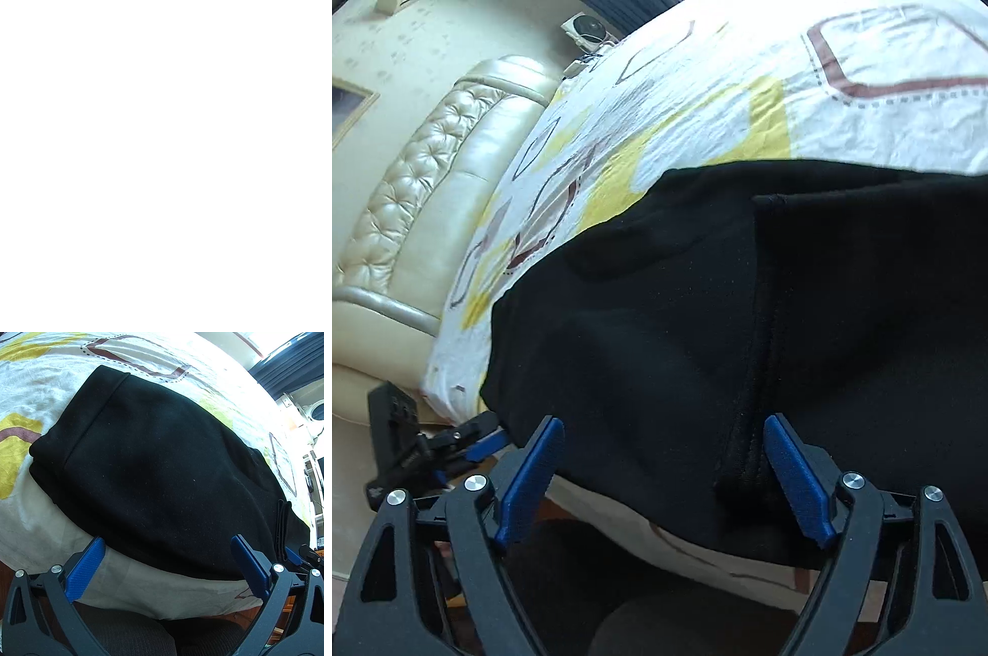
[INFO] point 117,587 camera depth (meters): 0.116
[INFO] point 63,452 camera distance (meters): 0.096
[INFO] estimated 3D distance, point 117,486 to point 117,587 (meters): 0.090
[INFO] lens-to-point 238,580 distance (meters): 0.165
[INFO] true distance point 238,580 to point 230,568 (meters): 0.048
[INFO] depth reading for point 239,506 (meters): 0.176
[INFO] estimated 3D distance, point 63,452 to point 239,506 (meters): 0.196
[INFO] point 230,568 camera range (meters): 0.145
